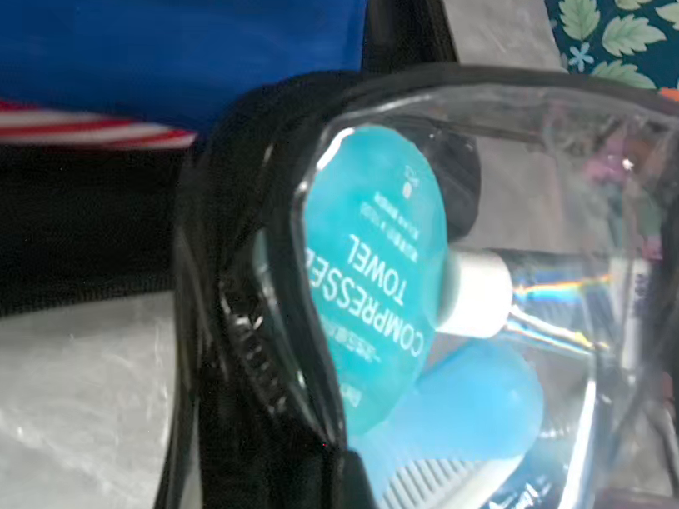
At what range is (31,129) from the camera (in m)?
0.23

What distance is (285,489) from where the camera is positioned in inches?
3.54

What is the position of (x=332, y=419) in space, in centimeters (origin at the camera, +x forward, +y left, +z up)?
(9.1, 0.1, -2.3)

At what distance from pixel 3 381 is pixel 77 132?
0.11 meters

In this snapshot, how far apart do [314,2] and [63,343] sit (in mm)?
215

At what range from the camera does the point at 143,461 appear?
29.4cm

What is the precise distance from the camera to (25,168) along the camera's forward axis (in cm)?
25.3

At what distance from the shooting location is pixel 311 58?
0.31m

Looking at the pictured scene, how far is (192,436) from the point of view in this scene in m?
0.10

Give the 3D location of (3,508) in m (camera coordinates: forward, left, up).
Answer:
(0.256, 0.143, -0.099)

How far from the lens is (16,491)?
0.26 metres

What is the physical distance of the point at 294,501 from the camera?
88mm

